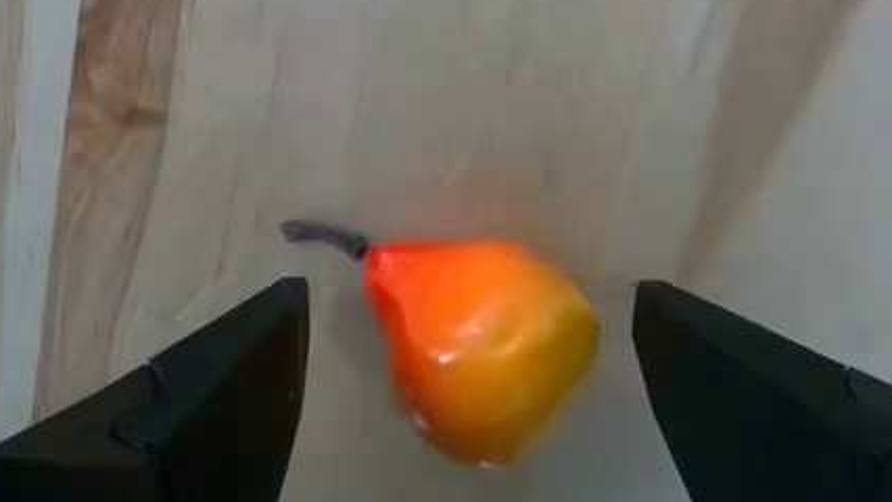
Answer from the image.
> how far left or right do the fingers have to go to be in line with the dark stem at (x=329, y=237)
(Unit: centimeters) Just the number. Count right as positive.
-2.4
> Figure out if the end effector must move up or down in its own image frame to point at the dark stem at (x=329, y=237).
up
